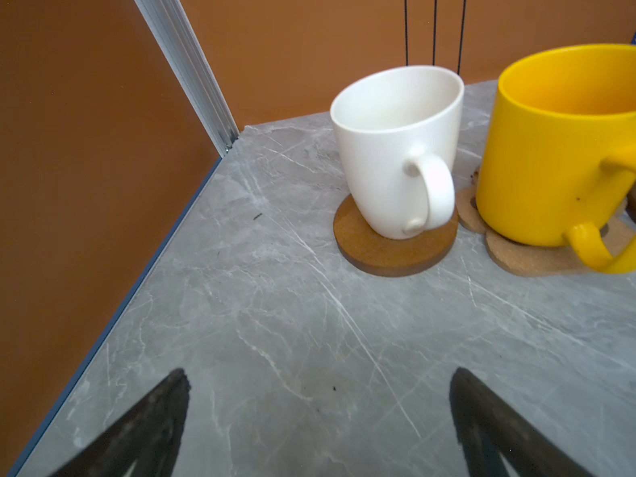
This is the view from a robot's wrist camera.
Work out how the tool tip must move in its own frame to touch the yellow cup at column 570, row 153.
Right by 133 millimetres / up by 58 millimetres / forward by 80 millimetres
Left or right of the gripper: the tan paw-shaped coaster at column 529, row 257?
Right
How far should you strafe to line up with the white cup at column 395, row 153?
Right by 46 millimetres
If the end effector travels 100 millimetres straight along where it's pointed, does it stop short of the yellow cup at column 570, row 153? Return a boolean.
False
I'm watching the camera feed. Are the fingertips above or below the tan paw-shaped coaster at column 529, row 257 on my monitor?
Below
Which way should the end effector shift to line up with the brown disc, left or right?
Right
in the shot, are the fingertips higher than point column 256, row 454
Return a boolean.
True
